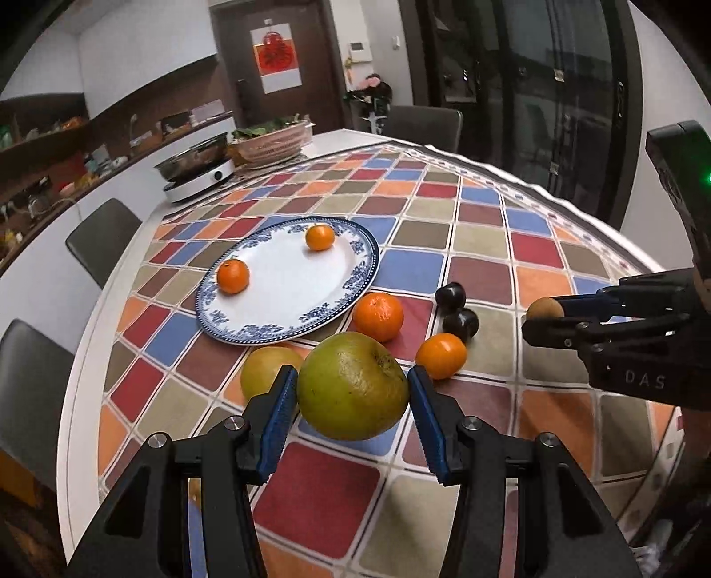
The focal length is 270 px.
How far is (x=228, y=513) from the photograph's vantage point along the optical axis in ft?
0.138

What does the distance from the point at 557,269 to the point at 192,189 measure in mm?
843

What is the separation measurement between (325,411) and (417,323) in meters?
0.150

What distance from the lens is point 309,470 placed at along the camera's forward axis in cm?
15.2

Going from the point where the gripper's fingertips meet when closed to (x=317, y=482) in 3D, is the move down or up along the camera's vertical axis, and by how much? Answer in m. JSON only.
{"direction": "down", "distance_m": 0.079}

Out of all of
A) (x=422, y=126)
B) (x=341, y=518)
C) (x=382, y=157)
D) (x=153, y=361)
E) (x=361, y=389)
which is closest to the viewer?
(x=361, y=389)

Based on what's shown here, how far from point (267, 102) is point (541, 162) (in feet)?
6.817

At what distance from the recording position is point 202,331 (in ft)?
0.853

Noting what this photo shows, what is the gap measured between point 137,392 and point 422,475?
27.7 centimetres

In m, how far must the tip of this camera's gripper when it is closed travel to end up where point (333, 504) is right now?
0.090

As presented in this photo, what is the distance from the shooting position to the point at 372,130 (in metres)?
1.884

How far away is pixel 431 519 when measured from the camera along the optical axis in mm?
118

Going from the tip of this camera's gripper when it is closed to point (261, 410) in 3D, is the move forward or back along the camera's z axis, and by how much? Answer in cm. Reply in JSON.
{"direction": "back", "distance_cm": 4.5}

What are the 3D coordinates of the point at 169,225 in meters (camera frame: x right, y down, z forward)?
(-0.455, -0.193, 0.553)

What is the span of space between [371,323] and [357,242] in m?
0.139

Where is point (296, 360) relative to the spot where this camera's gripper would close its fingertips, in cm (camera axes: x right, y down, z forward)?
(-3.7, 0.3, 4.5)

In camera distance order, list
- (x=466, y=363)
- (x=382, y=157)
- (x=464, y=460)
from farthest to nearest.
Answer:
1. (x=382, y=157)
2. (x=466, y=363)
3. (x=464, y=460)

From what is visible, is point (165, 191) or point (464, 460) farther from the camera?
point (165, 191)

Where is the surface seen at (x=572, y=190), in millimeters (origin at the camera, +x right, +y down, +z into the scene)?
(1070, -547, 924)

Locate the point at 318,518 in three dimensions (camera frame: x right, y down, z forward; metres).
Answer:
(-0.020, 0.132, 0.128)

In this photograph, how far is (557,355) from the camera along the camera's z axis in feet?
0.578

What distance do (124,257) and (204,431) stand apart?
22.69 inches

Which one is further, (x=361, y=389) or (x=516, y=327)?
(x=516, y=327)

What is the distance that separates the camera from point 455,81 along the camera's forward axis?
181.8cm

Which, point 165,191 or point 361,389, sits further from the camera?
point 165,191

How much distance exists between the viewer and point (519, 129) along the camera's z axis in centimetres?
102.2

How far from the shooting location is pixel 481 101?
117.6 centimetres
